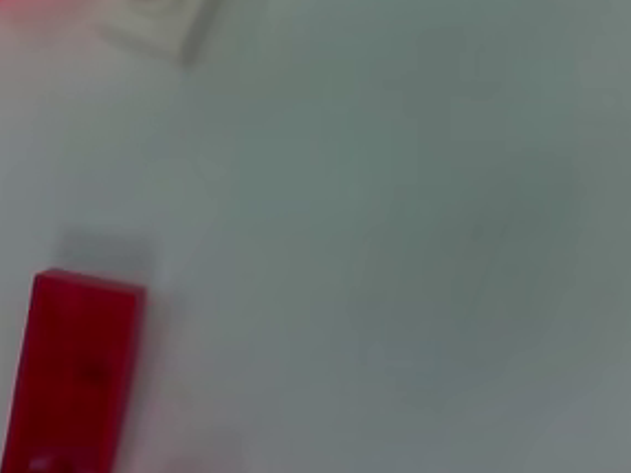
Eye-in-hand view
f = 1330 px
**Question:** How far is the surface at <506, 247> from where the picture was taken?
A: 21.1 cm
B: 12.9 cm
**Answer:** A: 21.1 cm

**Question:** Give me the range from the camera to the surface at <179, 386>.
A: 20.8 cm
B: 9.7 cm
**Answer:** A: 20.8 cm

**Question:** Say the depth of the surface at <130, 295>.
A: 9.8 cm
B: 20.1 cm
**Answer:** B: 20.1 cm

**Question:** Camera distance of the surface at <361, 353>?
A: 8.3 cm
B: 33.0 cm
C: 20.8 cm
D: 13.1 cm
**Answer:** C: 20.8 cm

